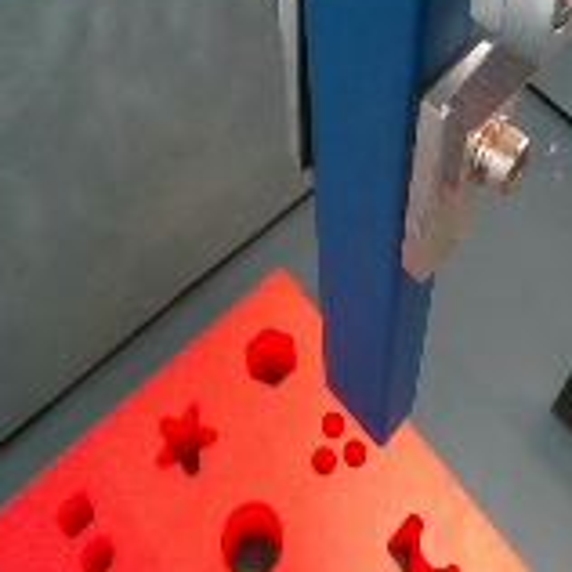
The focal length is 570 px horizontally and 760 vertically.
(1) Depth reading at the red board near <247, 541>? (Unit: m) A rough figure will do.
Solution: Around 0.37 m.
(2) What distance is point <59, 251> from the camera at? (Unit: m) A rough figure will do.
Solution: Roughly 0.42 m from the viewpoint.
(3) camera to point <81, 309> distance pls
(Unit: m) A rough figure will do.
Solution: It's 0.43 m away.
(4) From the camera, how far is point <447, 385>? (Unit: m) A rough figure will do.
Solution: Close to 0.43 m.
